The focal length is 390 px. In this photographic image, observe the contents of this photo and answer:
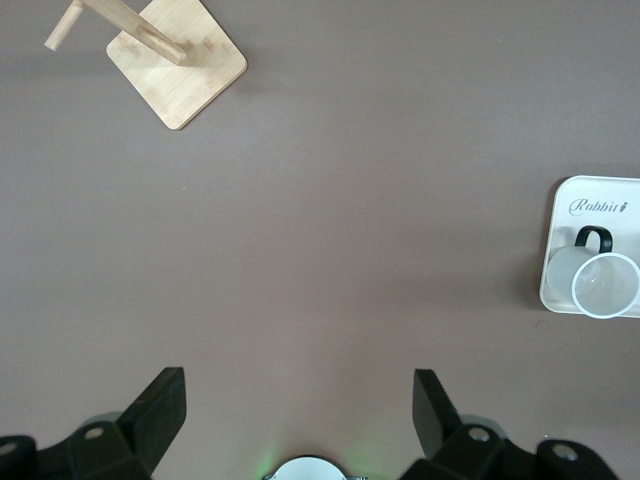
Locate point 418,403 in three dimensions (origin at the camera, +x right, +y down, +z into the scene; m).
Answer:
(0.035, 0.059, 0.142)

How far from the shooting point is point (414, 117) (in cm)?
59.6

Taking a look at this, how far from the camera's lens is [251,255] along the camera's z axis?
64.6cm

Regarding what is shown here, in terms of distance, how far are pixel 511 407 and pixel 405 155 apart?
47.2 centimetres

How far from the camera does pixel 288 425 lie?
696mm

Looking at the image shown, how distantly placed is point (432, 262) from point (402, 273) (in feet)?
0.170

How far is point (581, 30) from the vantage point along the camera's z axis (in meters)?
0.563

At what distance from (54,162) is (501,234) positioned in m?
0.741

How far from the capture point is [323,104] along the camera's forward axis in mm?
599

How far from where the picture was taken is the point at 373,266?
2.097 ft

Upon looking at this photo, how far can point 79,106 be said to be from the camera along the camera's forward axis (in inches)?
24.34

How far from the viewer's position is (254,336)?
0.670 m

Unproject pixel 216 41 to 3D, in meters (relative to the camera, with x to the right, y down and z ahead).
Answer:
(-0.162, -0.307, 0.583)

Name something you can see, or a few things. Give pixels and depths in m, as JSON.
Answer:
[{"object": "tray", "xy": [620, 195], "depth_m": 0.597}, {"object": "cup", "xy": [605, 285], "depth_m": 0.579}]

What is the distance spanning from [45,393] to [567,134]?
0.999 meters

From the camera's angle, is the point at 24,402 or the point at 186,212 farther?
the point at 24,402

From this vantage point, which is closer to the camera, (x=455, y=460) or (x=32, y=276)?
(x=455, y=460)

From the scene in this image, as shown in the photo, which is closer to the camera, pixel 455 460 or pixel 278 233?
pixel 455 460
